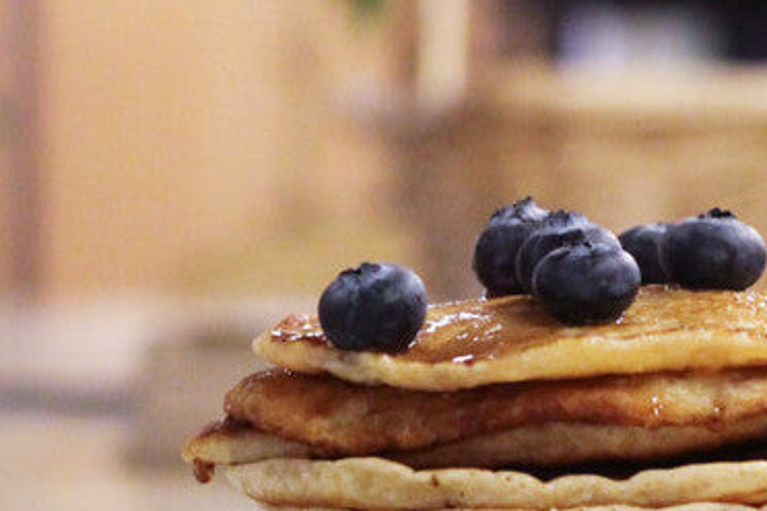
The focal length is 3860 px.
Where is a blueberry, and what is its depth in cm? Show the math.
Location: (586, 283)
Endpoints: (535, 289), (638, 277)
Span in pixels = √((638 − 535)² + (289 − 277)²) = 104 px
Physical span ≈ 1.5 cm
Depth = focal length × physical span / span in pixels = 3860 × 1.5 / 104 = 55.7 cm
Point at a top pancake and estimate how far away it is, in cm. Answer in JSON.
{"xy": [594, 349], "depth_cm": 54.6}
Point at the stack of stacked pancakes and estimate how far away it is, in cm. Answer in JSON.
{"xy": [586, 479], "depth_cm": 54.5}
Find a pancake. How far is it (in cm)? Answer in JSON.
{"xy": [586, 441], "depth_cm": 55.3}
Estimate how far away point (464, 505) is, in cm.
54.5
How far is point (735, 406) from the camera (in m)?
0.551
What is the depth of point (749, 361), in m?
0.553
